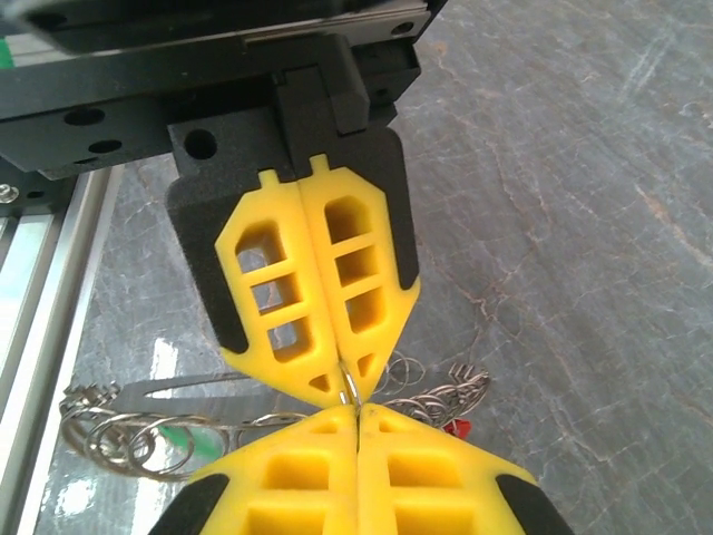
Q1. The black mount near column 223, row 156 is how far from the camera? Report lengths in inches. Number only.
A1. 4

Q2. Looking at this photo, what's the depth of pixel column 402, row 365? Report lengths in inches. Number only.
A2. 10

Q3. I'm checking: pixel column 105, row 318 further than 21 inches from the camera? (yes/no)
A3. no

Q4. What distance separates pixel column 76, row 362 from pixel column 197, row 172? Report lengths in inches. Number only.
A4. 9

